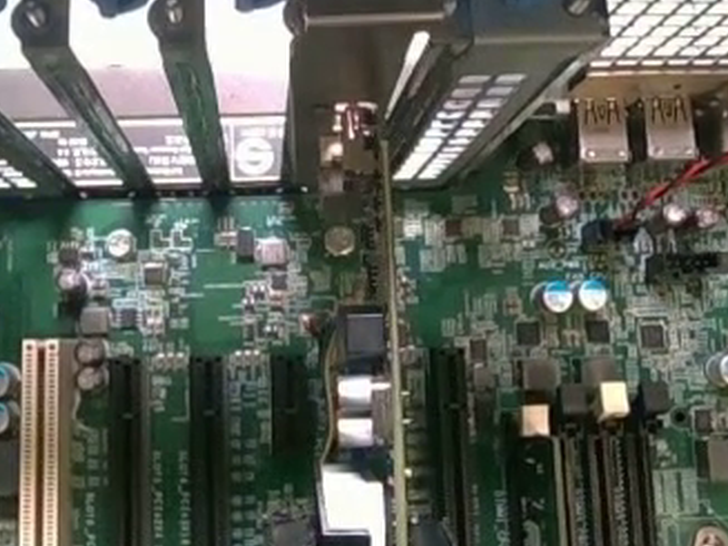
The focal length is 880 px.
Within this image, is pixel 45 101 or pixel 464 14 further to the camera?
pixel 45 101

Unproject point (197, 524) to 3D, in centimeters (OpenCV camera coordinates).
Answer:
(-4.2, 6.3, 22.1)

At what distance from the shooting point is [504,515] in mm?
231

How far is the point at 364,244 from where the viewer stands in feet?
0.773

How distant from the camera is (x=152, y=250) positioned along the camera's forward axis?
9.02 inches

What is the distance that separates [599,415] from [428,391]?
42mm

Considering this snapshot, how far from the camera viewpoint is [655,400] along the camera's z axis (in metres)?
0.223

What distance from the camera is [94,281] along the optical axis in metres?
0.226

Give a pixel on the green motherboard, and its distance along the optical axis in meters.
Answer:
(646, 342), 0.240 meters

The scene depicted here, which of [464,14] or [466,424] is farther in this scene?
[466,424]

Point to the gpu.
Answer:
(361, 364)

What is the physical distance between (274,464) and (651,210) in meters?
0.120

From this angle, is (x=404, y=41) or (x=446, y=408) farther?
(x=446, y=408)

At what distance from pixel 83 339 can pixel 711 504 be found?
16.7 centimetres

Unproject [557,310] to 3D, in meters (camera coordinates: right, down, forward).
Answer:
(0.050, 0.010, 0.235)

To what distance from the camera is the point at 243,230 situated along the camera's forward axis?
23.1cm

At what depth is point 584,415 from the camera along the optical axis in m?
0.221

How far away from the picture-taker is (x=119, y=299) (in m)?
0.227

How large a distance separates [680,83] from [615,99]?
0.051 ft
